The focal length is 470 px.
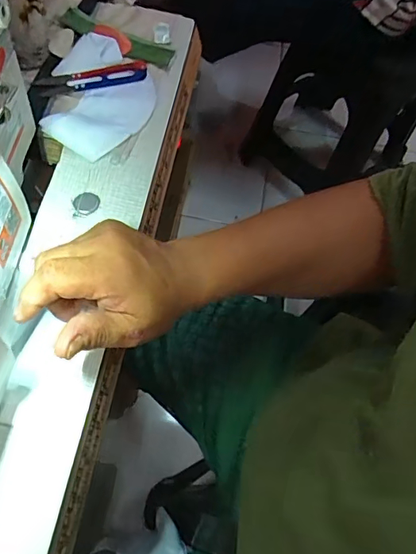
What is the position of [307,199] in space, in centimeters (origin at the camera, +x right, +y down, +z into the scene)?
(8.3, -6.8, 41.7)

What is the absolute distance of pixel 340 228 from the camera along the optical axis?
0.392m

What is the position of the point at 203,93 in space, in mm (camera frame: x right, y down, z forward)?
(-22, -589, 1480)

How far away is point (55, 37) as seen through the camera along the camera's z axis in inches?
19.07

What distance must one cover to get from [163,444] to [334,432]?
2.498ft

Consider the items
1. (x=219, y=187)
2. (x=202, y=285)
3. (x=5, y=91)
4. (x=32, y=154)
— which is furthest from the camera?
(x=219, y=187)

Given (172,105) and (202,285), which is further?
(172,105)

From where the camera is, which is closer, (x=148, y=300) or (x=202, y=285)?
(x=148, y=300)

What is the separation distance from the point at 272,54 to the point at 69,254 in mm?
1298

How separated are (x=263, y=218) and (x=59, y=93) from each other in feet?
0.801

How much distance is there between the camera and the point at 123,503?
3.169ft

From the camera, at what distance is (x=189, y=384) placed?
0.541 m

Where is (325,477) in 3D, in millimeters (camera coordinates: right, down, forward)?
(74, 129, 322)

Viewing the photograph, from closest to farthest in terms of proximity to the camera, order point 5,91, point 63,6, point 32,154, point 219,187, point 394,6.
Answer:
point 5,91
point 32,154
point 63,6
point 394,6
point 219,187

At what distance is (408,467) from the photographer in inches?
10.72

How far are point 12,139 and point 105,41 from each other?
0.177 m

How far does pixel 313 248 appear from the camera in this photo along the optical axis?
387 mm

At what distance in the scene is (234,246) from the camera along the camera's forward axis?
382mm

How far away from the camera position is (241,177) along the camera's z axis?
4.626 ft

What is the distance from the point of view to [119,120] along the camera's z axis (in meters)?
0.437

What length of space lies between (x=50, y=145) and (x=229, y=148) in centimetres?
135.4

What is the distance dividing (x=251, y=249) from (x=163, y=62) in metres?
0.255

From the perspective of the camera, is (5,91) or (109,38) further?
(109,38)
